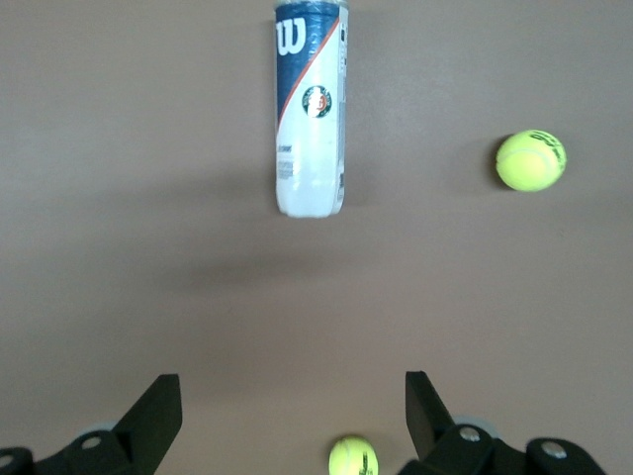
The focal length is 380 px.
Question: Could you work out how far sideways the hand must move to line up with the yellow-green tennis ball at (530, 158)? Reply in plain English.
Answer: 23.7 cm to the right, roughly.

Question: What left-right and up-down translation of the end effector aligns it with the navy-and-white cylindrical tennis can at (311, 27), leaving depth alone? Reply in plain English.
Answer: Shift it 0.6 cm to the right and 23.4 cm up.

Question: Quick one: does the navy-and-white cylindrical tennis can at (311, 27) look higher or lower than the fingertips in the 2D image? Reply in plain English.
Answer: In the 2D image, the navy-and-white cylindrical tennis can at (311, 27) appears higher than the fingertips.

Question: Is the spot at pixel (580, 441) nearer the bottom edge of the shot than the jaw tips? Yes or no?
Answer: Yes.

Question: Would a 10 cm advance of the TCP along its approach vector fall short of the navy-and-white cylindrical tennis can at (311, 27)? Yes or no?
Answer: yes

